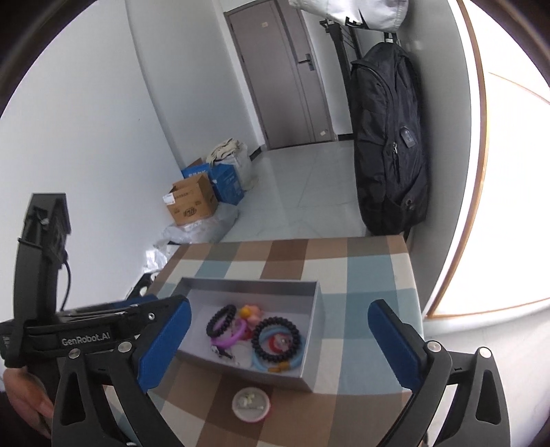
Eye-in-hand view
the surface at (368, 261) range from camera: 27.6 cm
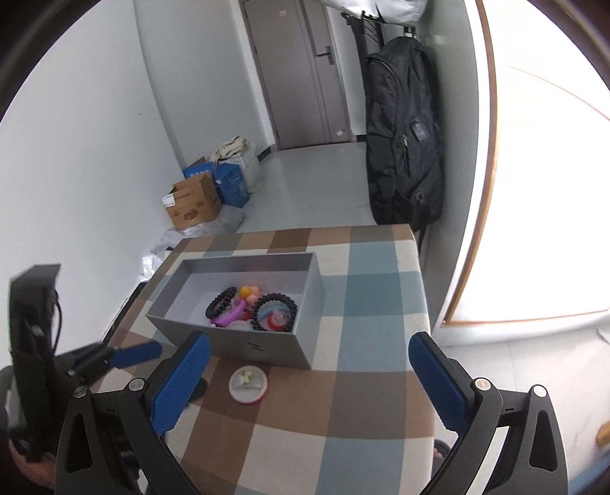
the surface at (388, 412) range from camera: 14.8 cm
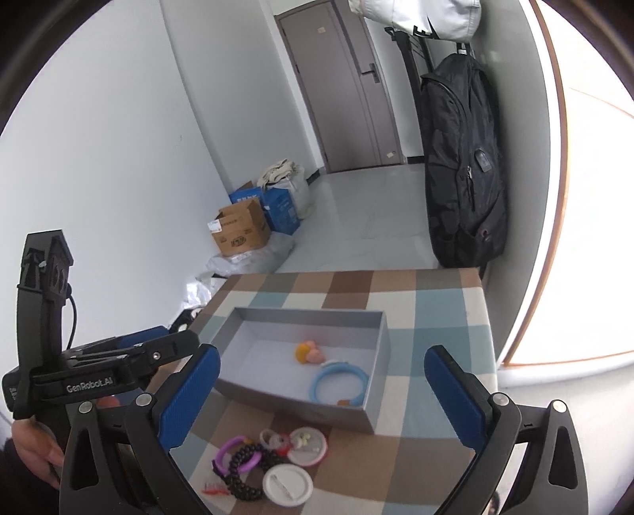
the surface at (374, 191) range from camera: 178.9 cm
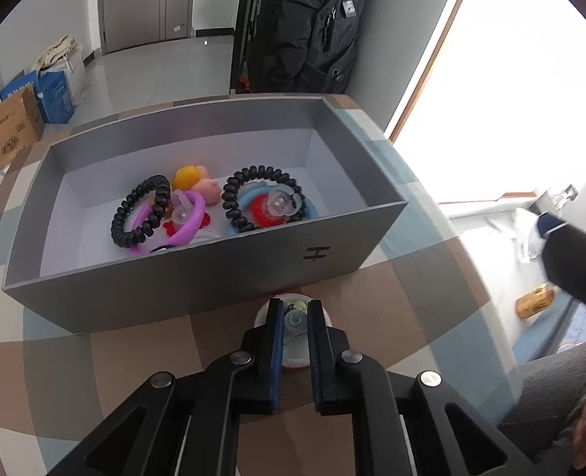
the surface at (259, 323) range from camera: 12.4 cm
